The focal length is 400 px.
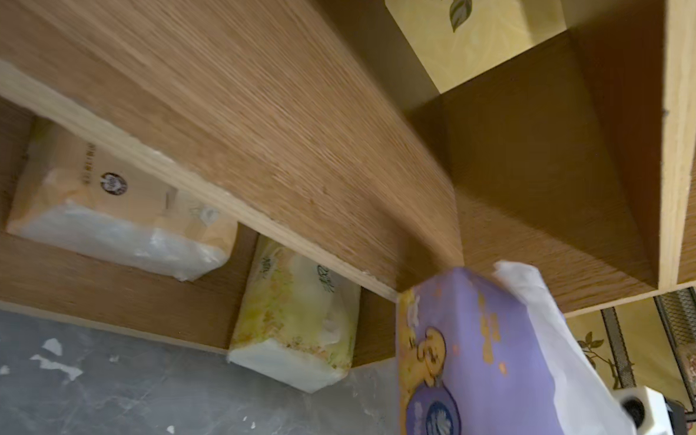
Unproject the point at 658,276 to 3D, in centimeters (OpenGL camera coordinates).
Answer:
(19.8, -3.4, -21.5)

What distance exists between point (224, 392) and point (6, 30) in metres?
0.26

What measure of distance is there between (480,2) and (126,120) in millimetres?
541

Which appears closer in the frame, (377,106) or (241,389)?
(377,106)

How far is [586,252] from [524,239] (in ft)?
0.17

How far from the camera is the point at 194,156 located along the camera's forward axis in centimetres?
14.8

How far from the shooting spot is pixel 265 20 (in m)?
0.21

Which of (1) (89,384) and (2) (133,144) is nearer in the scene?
(2) (133,144)

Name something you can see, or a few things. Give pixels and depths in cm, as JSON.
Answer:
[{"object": "tan pack", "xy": [113, 205], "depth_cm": 23.4}, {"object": "yellow-green pack", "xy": [298, 320], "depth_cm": 29.7}]

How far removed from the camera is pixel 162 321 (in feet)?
0.93

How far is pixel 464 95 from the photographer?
41.9 cm

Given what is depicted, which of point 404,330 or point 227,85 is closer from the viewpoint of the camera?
point 227,85

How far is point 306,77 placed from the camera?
22.2 centimetres

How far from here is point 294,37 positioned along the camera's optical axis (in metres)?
0.23

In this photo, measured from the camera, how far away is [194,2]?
6.85 inches

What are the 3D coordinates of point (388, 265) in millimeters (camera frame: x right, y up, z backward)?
(25, -26, -227)

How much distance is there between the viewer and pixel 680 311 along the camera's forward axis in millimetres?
477

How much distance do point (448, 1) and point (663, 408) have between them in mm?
524
